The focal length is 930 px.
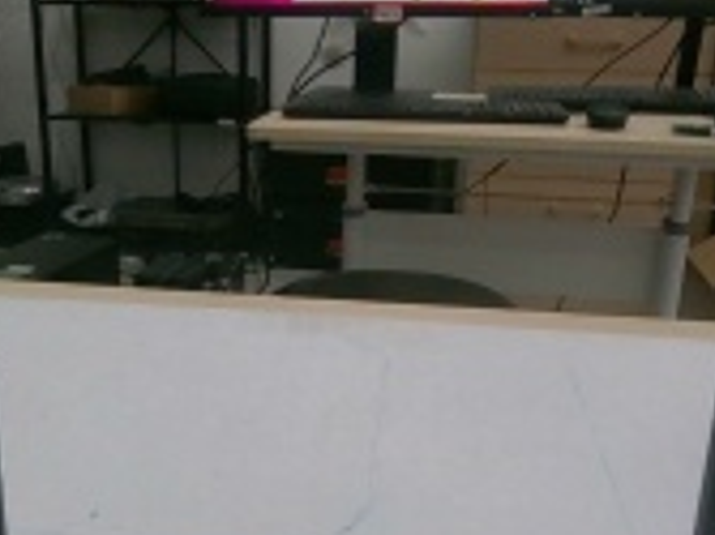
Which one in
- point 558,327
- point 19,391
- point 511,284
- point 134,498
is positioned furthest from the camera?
point 511,284

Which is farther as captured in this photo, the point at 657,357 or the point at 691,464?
the point at 657,357

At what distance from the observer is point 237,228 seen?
9.619ft

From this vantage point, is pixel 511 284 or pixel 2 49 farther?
pixel 2 49

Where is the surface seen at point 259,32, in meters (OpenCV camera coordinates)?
(-0.338, -0.784, 3.179)

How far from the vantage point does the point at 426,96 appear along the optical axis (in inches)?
66.55

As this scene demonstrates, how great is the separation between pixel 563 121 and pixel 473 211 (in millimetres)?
1125

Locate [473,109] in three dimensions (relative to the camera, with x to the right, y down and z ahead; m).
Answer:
(0.174, -0.242, 1.490)

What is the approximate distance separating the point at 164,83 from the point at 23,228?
2.222 feet

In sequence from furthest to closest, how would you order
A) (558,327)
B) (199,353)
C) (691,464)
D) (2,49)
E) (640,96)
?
(2,49), (640,96), (558,327), (199,353), (691,464)

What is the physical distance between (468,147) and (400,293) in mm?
267

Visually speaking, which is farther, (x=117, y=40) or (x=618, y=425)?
(x=117, y=40)

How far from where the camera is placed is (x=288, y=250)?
9.678 ft

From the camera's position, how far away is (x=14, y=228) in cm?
298.2

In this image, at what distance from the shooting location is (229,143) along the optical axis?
3340 mm

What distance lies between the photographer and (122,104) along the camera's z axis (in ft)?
10.177

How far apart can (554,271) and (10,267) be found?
992 millimetres

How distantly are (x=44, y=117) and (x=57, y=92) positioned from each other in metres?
0.209

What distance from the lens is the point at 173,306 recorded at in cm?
44.7

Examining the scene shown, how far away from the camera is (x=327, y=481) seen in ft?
0.903

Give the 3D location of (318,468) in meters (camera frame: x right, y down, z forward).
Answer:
(-0.012, 0.062, 0.283)

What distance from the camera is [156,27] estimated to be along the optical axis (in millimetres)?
3312

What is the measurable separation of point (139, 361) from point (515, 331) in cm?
16.4
